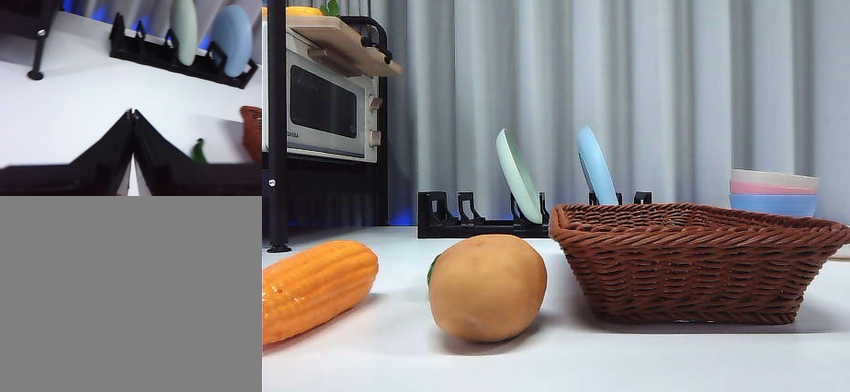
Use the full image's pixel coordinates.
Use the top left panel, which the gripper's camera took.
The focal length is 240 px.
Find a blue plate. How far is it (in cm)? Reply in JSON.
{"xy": [231, 39], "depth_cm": 61.3}
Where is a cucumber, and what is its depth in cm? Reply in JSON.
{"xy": [200, 151], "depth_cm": 39.9}
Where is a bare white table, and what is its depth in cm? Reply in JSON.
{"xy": [65, 106], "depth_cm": 40.4}
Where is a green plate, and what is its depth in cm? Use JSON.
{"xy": [184, 27], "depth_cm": 56.1}
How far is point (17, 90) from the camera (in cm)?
39.8
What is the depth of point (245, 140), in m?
0.46
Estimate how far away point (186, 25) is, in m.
0.56
